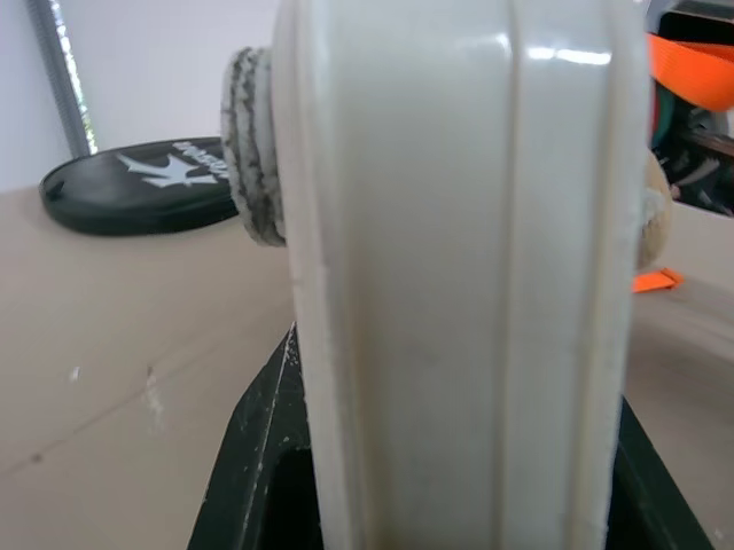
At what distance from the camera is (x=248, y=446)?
6.2 cm

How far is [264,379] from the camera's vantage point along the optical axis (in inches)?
2.84

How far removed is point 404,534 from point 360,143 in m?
0.051

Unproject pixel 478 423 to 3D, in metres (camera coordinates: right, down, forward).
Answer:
(0.014, 0.019, 0.058)

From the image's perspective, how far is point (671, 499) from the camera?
0.198 feet

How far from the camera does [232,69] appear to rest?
62 mm

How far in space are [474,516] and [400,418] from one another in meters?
0.017

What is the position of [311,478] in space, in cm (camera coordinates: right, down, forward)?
(-0.8, 2.8, 6.3)

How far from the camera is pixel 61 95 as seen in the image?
2.525 ft

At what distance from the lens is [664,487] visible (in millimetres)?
62

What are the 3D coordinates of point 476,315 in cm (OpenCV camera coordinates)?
(1.4, 0.5, 5.7)

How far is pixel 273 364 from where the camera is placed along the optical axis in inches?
2.92

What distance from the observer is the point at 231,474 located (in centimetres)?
6.0

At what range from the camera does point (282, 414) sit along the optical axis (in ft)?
0.215

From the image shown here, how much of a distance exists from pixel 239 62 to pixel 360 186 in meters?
0.026

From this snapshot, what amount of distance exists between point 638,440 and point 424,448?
3.4cm
